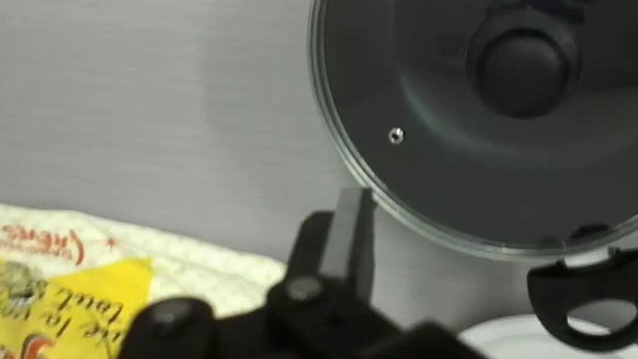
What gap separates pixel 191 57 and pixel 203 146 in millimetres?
73

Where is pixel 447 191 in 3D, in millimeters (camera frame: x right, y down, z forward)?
(83, 8, 470)

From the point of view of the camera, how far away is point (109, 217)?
0.67 meters

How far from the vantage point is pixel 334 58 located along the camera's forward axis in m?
0.45

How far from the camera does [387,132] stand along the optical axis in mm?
475

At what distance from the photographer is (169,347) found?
4.18 inches

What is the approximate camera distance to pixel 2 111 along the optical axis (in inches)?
26.30

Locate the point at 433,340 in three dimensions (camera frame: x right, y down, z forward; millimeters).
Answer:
(15, 21, 96)

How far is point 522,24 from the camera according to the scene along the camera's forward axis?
35.8cm

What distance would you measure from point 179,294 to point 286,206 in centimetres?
13.7

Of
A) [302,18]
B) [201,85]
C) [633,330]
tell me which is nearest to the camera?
[633,330]

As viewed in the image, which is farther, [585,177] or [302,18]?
[302,18]

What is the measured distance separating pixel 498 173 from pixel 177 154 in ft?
0.91

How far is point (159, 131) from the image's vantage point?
2.050 feet

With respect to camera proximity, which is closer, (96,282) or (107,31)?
(107,31)

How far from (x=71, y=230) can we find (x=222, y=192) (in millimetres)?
150

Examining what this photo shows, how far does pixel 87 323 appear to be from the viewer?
71.9 cm

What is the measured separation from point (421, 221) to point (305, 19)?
188 millimetres

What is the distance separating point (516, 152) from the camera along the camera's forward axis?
48.3cm

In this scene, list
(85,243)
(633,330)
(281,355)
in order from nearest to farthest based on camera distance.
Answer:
1. (281,355)
2. (633,330)
3. (85,243)

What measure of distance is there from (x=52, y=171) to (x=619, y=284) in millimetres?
483

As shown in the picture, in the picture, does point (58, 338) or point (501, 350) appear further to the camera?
point (58, 338)

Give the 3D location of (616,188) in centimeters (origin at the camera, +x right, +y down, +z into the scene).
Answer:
(18.3, 0.6, 43.1)
